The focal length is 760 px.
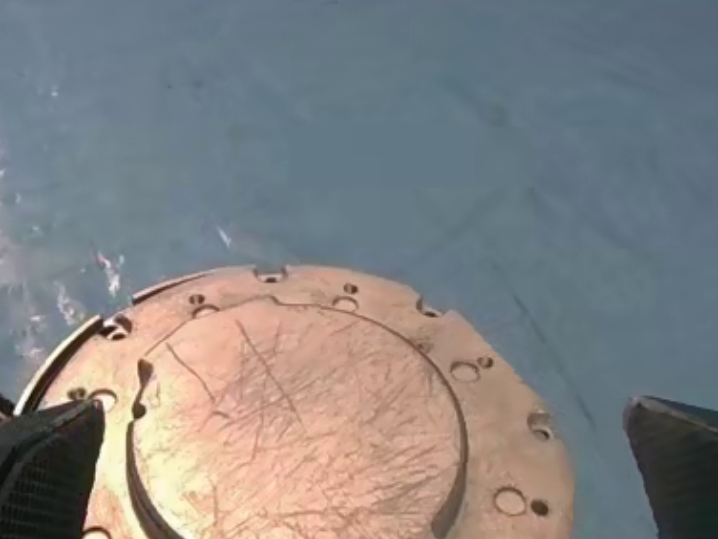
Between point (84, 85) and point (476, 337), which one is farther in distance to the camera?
point (84, 85)

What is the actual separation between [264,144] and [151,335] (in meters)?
0.128

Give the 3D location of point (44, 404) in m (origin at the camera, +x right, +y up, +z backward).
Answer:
(-0.054, -0.023, -0.123)

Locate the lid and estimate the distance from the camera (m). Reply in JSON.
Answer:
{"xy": [300, 453], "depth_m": 0.111}

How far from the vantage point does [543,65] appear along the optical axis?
304mm

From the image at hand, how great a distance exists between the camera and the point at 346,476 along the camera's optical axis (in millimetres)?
111

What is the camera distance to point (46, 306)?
0.617ft

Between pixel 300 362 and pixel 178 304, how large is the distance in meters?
0.036

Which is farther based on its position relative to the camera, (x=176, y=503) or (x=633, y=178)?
(x=633, y=178)

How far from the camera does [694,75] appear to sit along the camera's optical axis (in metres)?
0.313

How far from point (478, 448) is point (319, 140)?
146 millimetres

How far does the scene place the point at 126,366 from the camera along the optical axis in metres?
0.127

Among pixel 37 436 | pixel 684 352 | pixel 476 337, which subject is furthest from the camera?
pixel 684 352

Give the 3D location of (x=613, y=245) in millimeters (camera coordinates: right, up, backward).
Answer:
(75, 7, -233)

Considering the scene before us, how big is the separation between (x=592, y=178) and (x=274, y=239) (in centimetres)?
10.9

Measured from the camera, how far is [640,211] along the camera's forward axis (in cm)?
24.6

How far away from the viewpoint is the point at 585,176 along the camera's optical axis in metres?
0.256

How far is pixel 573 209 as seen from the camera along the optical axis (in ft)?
0.797
